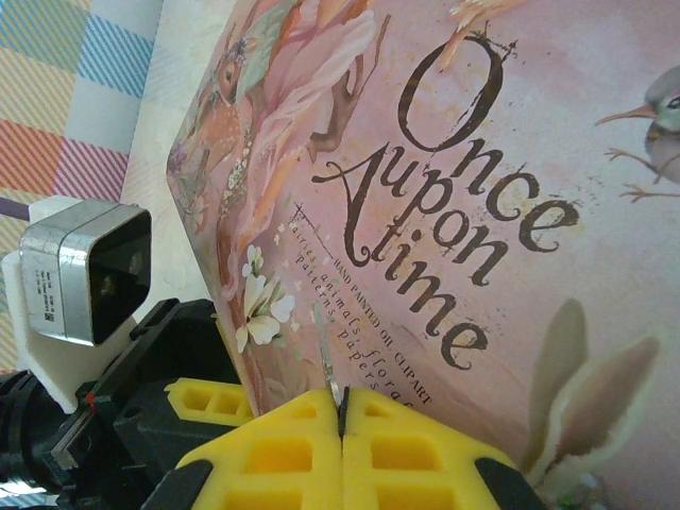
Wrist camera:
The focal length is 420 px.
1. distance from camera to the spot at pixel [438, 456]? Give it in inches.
Relative to the camera, the spot at pixel [438, 456] sits at a depth of 2.6 inches.
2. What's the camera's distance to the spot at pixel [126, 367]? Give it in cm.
The spot at pixel [126, 367] is at a depth of 16.5 centimeters.
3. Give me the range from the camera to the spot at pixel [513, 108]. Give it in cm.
In camera coordinates, the spot at pixel [513, 108] has a depth of 8.2 centimeters.
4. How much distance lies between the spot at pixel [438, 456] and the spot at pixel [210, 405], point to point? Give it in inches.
From the spot at pixel [438, 456] to the spot at pixel [210, 405] it is 4.0 inches.
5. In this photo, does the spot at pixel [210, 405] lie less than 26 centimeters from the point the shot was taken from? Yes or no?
Yes.
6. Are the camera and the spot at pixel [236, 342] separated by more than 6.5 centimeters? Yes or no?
Yes.
